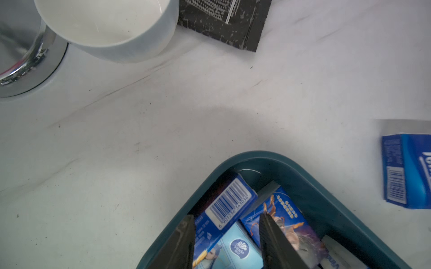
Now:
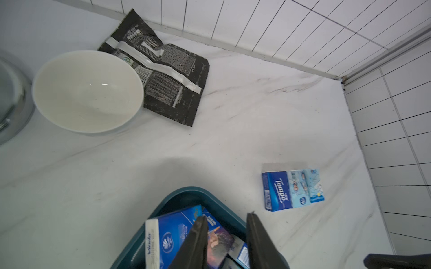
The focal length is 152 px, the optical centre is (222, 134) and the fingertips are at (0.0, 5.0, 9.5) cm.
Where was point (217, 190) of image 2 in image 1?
[295, 157]
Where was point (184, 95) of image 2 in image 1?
[243, 1]
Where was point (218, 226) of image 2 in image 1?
[301, 222]
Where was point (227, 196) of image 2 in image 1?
[312, 169]
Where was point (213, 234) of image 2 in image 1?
[291, 232]
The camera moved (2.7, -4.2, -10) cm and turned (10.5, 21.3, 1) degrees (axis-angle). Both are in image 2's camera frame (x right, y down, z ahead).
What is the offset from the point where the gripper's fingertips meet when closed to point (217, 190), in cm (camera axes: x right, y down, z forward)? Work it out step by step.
Same point in image 1: (295, 157)
Lens distortion: small
Corrected for the turn = (295, 157) rotated by (-10.5, -21.3, -1) degrees = (236, 182)
Disparity in x = 236 - 217 = 19 px
Pixels from centre = 236 - 222 = 14 px
Depth = (focal length · move right - pixels from centre · move ahead) / disparity = (152 · 2.7 - 14 · (-10)) / 19 = (410.4 - (-140)) / 19 = 550.4 / 19 = 29.0 cm
Right of the camera ≈ -1.0 cm
Down from the camera ≈ 9.9 cm
From the fingertips = (right, down, depth) - fingertips = (-1.0, 9.9, 29.0) - (0.0, 5.0, 9.5) = (-1.0, 4.9, 19.5) cm
Would closing now pinch that exact spot? no
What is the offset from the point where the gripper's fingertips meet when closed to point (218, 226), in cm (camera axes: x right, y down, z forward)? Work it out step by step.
Same point in image 1: (301, 222)
Lens distortion: small
Corrected for the turn = (301, 222) rotated by (-10.5, -21.3, -1) degrees = (245, 249)
Disparity in x = 245 - 218 = 27 px
Pixels from centre = 245 - 222 = 23 px
Depth = (focal length · move right - pixels from centre · move ahead) / disparity = (152 · 2.7 - 23 · (-10)) / 27 = (410.4 - (-230)) / 27 = 640.4 / 27 = 23.7 cm
Right of the camera ≈ -0.7 cm
Down from the camera ≈ 13.5 cm
From the fingertips = (right, down, depth) - fingertips = (-0.7, 13.5, 23.7) - (0.0, 5.0, 9.5) = (-0.7, 8.5, 14.2) cm
Would closing now pinch that exact spot? no
